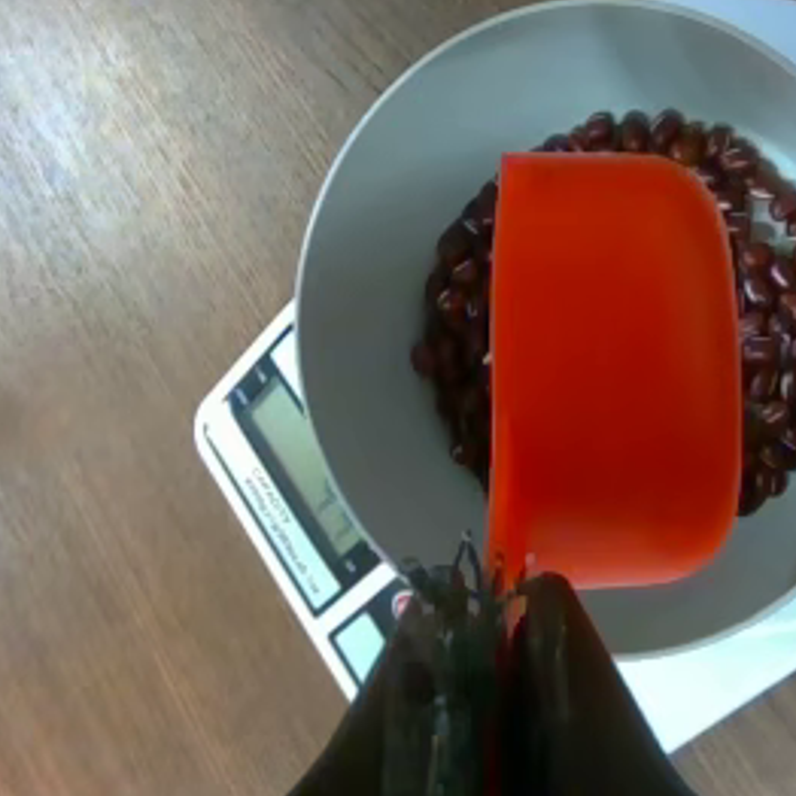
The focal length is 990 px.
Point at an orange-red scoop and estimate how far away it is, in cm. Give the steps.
Location: (618, 372)
Edge pixels: (615, 156), (615, 584)
Span in pixels = 584 − 156 = 428 px
Actual span ≈ 5.1 cm
Depth = focal length × actual span ÷ span in pixels = 990 × 5.1 ÷ 428 = 11.8 cm
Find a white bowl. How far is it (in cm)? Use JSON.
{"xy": [569, 59], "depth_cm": 20.3}
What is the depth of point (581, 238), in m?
0.116
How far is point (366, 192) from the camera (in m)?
0.211
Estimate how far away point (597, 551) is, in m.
0.107
